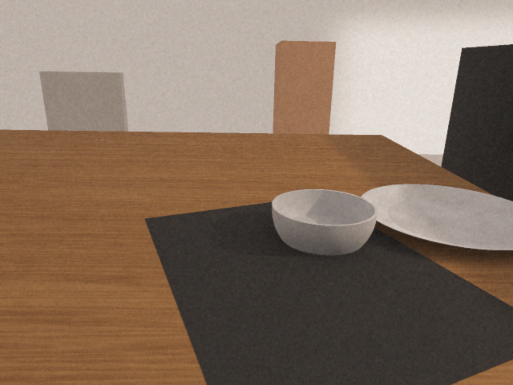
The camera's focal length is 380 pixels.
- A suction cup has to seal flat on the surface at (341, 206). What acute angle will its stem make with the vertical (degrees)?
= 77
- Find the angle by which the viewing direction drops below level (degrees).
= 19
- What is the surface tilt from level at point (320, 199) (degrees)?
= 83
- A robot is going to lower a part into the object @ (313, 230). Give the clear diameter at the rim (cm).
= 11.6
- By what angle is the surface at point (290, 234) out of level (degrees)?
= 75
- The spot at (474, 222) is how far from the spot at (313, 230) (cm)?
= 24.6
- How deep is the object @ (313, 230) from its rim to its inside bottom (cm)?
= 3.3
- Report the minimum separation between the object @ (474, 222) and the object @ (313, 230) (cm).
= 0.7
